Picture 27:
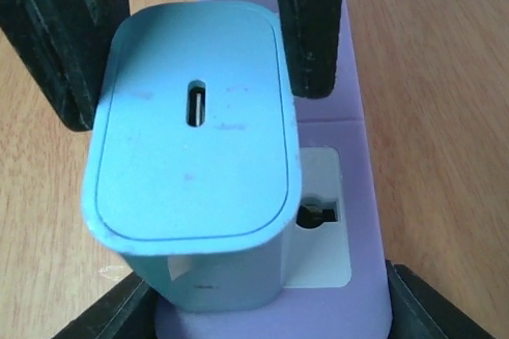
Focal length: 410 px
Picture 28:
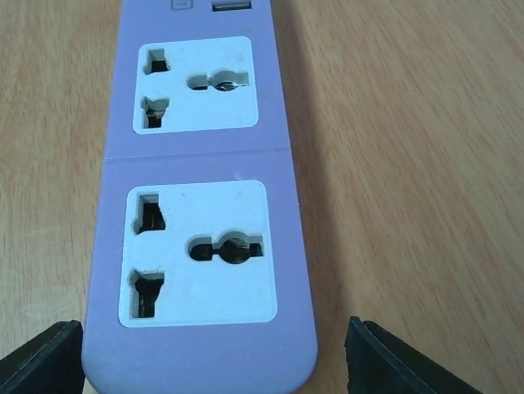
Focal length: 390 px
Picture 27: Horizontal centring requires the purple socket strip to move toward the left.
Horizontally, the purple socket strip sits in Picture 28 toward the left.
